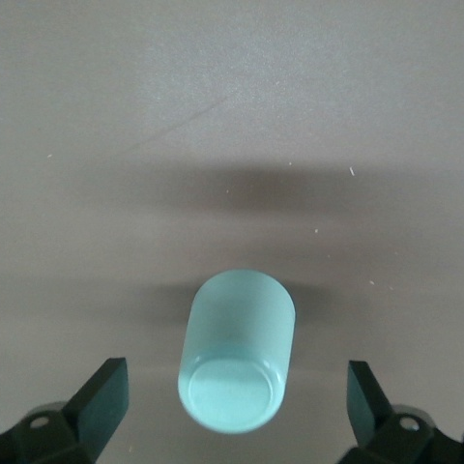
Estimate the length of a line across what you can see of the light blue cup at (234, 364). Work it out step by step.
Real span ~ 10.4 cm
Edge pixels: (223, 432), (250, 269)
Span in the image = sqrt((250 - 223)**2 + (432 - 269)**2) = 165 px
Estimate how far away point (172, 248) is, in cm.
25.9
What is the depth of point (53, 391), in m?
0.293
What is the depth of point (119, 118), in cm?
23.6
